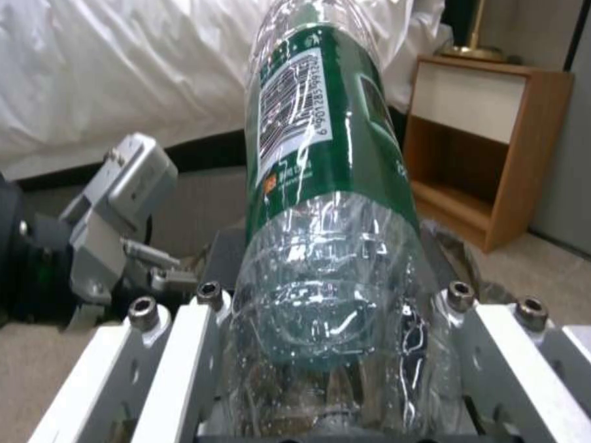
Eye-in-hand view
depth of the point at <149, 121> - 674 mm
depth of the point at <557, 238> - 1125 mm
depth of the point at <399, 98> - 1076 mm
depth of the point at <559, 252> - 1080 mm
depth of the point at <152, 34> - 623 mm
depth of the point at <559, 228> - 1115 mm
